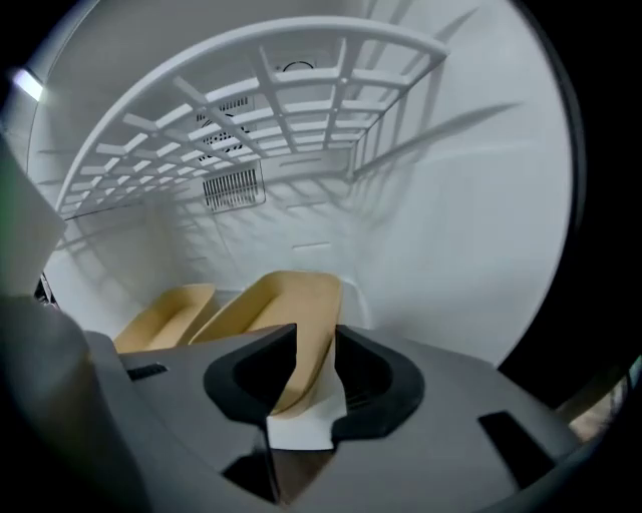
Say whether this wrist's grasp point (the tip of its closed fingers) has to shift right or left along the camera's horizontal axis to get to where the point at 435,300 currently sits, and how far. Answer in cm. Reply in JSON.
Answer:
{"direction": "right", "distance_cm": 6.8}

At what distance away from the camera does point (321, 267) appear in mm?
242

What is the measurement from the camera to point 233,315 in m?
0.145

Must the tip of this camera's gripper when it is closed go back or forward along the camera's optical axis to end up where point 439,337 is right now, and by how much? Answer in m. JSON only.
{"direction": "back", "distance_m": 0.045}

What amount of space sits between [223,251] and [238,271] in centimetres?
4.1

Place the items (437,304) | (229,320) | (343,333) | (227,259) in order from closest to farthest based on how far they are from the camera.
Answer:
(437,304), (343,333), (229,320), (227,259)

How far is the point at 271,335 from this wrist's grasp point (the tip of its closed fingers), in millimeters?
32

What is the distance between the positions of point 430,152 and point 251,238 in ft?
0.765

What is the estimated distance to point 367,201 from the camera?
0.145 m

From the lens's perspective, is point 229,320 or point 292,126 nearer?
point 292,126

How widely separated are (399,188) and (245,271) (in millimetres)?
244

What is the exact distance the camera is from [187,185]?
0.187 meters

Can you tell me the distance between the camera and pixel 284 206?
0.211 meters

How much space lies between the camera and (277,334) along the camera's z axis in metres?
0.087

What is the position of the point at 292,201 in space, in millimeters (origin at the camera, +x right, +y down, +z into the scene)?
(-39, -72, 209)

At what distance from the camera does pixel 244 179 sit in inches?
7.67

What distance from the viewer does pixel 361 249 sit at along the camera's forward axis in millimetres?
184

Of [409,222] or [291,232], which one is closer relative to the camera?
[409,222]

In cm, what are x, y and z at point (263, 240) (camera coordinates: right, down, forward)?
(-8.7, -1.7, 22.5)

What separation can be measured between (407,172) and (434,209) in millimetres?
30

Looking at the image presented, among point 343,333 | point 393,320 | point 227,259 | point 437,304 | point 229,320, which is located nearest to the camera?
point 437,304

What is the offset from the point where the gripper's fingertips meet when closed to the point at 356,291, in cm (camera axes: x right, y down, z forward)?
(6.2, 0.5, 10.9)

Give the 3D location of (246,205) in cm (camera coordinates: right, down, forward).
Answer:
(-10.9, -6.9, 20.8)

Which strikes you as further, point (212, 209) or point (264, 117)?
point (212, 209)

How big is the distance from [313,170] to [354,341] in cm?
20.2

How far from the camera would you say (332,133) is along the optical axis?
0.383 ft

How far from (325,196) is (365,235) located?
0.085 m
